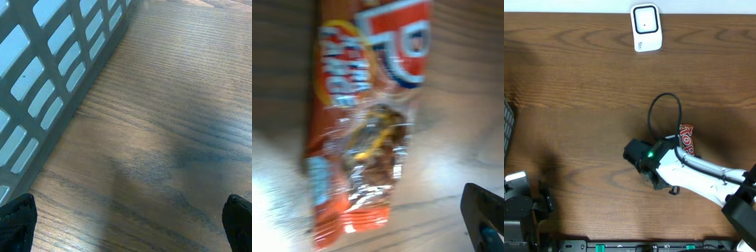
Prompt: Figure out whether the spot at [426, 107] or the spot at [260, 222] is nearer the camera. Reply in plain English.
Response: The spot at [260, 222] is the nearer one.

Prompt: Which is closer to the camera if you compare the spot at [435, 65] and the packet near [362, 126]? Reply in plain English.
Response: The packet near [362, 126], I think.

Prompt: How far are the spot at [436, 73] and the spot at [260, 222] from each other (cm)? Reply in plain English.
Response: It's about 12.0 cm.

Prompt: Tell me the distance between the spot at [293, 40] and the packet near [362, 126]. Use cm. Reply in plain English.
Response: It's about 4.4 cm.

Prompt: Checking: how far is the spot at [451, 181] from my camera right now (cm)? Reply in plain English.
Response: Maybe 17.3 cm.

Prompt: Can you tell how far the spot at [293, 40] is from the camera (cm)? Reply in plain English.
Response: Depth: 8.5 cm.

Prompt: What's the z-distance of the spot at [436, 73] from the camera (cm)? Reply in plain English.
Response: Its depth is about 13.5 cm.

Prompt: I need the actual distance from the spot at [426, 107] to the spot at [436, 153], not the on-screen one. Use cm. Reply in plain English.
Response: About 3.5 cm.

